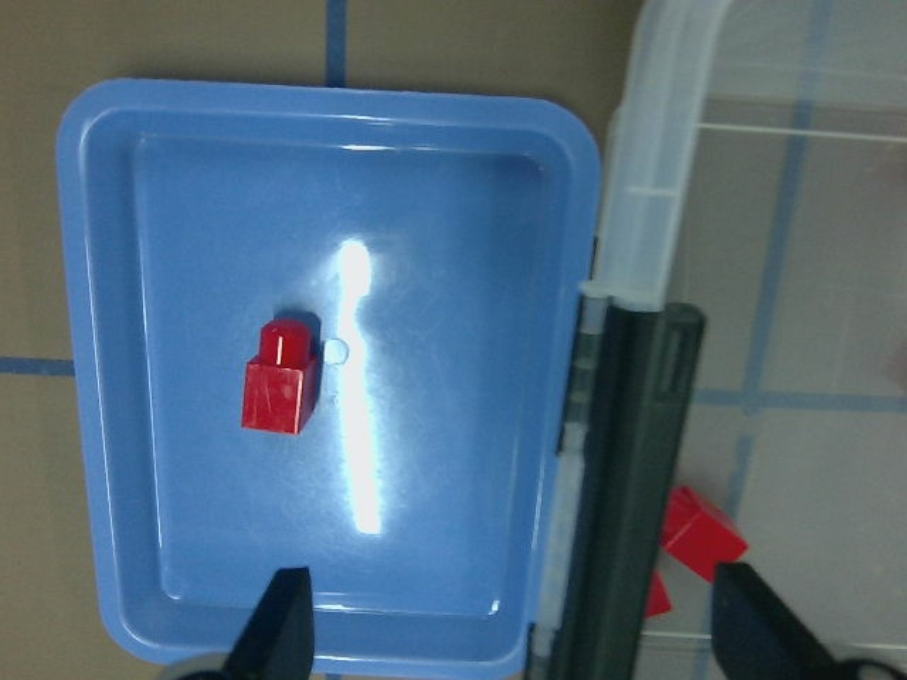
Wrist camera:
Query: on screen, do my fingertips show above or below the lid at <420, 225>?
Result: Below.
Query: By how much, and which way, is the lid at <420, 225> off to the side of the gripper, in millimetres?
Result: 34 millimetres to the left.
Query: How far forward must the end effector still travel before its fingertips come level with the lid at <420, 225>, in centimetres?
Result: 20.5 centimetres.
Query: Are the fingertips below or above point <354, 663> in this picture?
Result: Above.
